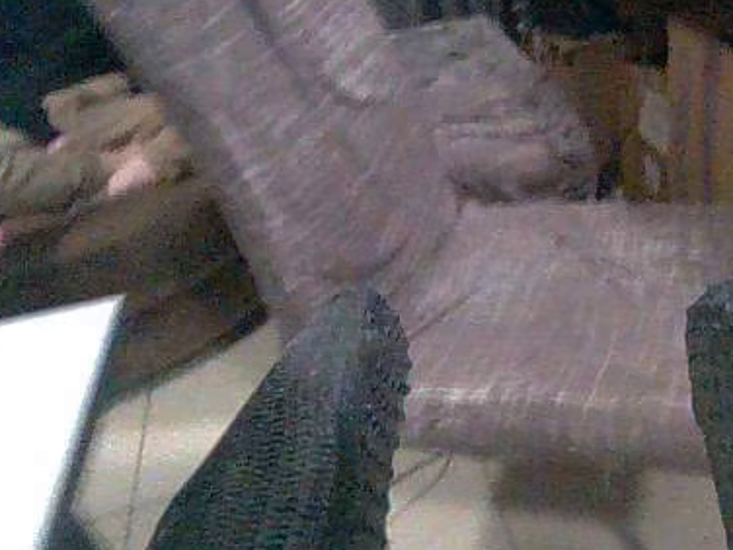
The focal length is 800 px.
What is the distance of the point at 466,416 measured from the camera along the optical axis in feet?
2.368

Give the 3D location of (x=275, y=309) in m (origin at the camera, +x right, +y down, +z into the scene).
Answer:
(-0.080, 0.031, 0.747)

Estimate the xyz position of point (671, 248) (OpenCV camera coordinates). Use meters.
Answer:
(0.329, -0.028, 0.830)

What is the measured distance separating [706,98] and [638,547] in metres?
0.638

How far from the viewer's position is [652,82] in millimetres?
1398

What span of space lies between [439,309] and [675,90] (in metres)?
0.634

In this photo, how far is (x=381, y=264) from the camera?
0.846m

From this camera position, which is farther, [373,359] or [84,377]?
[84,377]

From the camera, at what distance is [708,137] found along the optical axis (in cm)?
112.6

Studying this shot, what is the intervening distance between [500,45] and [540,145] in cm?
44.8

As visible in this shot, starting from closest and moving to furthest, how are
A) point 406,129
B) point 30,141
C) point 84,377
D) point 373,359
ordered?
point 373,359 → point 84,377 → point 406,129 → point 30,141

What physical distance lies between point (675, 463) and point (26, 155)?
3.400 ft

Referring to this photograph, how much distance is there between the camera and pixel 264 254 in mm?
717

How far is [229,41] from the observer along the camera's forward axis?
706 mm

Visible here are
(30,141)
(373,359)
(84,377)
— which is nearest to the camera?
(373,359)

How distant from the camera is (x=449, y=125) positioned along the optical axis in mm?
1219

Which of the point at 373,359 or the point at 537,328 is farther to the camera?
the point at 537,328

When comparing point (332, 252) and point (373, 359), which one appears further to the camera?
point (332, 252)

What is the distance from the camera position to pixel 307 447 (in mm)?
71

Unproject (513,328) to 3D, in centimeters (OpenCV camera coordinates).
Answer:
(14.7, 5.3, 78.6)

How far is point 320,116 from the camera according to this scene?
2.666 feet

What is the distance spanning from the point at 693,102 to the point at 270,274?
0.764 m

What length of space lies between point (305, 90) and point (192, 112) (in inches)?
6.36
